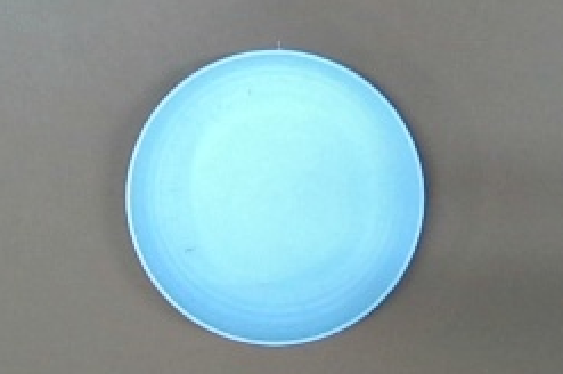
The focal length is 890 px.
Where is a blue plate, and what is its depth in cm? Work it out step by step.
Location: (276, 185)
Endpoints: (128, 197), (422, 197)
Apparent size = 422 - 128 = 294 px
True size ≈ 19.7 cm
Distance = focal length · true size / apparent size = 890 · 19.7 / 294 = 59.6 cm
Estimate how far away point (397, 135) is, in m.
0.592
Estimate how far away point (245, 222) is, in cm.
60.8
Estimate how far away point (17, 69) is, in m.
0.608
